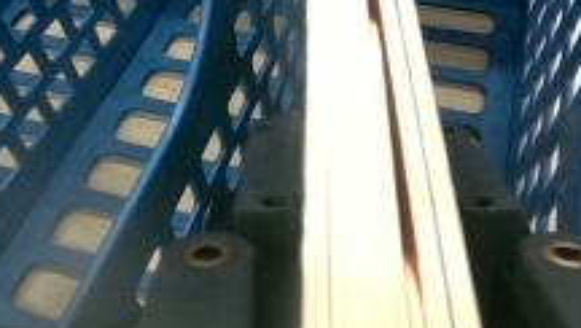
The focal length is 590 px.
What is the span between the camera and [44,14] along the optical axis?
0.202m

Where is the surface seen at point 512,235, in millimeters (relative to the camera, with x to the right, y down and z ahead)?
(30, 10, 80)

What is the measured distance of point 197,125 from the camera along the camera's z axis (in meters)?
0.135

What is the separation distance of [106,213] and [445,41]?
0.159 m

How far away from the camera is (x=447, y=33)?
25.8cm

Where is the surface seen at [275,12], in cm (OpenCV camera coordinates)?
(-0.4, -4.7, 17.8)

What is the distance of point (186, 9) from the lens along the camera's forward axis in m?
0.282

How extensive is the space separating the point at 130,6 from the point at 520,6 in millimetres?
182

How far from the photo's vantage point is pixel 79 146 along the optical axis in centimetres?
23.5

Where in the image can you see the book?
(364, 6)

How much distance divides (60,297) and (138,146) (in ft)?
0.208

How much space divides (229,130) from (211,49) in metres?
0.029

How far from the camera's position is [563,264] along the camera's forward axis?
7.0 centimetres

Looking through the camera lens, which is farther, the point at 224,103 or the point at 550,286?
the point at 224,103

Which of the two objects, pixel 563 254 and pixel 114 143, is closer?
pixel 563 254

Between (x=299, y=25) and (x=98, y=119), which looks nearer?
(x=299, y=25)

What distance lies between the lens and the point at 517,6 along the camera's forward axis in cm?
26.4

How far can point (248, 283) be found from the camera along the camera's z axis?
68 millimetres
